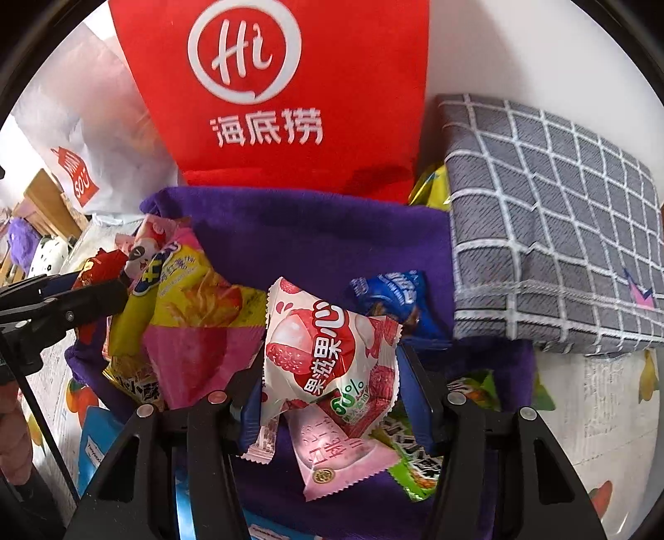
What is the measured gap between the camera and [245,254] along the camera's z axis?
0.202 meters

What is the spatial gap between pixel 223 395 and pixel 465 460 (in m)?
0.077

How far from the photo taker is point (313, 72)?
0.368 feet

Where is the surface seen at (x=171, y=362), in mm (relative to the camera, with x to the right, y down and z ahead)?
(-76, 36, 95)

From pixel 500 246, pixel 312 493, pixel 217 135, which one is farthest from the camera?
pixel 217 135

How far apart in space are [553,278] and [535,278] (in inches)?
0.72

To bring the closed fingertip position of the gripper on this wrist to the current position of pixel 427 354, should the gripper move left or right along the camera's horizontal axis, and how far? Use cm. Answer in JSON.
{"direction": "right", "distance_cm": 5.4}

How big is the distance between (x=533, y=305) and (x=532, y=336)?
0.056ft

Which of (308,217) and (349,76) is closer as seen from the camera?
(349,76)

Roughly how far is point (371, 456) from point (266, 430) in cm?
5.5

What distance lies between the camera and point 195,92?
0.128m

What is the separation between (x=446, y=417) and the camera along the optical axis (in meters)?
0.069

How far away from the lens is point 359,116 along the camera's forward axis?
136mm

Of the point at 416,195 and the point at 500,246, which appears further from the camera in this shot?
the point at 416,195

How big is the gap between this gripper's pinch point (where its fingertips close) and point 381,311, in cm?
4.1

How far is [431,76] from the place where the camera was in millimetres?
175

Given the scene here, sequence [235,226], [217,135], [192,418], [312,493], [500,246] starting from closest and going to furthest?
[192,418] < [312,493] < [500,246] < [217,135] < [235,226]

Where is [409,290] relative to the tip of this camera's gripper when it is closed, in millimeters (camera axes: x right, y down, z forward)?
(45, -32, 30)

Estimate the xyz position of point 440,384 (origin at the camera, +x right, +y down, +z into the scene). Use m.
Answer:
(0.038, 0.038, 0.084)

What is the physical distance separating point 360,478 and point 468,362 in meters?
0.093

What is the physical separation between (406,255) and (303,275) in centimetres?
7.6

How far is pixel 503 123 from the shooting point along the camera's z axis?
164 millimetres

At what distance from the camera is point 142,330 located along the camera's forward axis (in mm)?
98

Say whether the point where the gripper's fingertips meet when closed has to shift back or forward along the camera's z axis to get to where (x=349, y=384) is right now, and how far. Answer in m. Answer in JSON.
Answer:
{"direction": "back", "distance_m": 0.038}

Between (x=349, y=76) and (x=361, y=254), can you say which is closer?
(x=349, y=76)

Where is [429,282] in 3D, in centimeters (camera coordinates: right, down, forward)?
(6.2, 0.0, 16.3)

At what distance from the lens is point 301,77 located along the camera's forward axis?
116 millimetres
